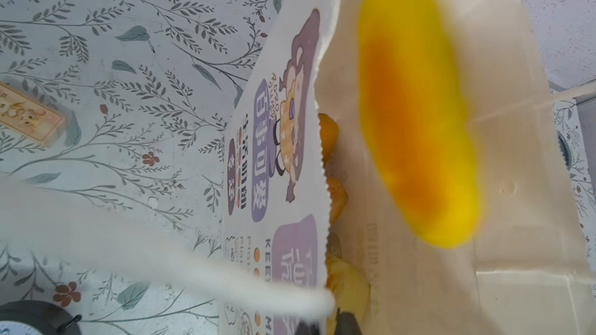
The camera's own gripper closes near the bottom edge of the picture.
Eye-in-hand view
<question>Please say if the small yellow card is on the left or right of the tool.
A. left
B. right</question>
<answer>A</answer>
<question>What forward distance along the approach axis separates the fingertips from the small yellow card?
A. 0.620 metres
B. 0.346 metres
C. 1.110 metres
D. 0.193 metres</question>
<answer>D</answer>
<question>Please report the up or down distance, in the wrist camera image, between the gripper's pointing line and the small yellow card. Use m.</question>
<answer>up 0.011 metres</answer>
